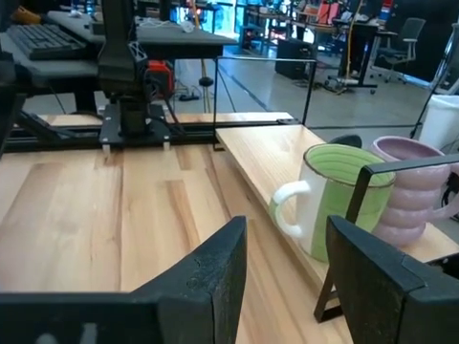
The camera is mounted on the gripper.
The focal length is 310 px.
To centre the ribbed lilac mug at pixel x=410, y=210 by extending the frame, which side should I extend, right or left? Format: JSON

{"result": "right"}

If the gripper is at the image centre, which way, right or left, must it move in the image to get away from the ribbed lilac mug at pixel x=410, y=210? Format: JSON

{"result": "left"}

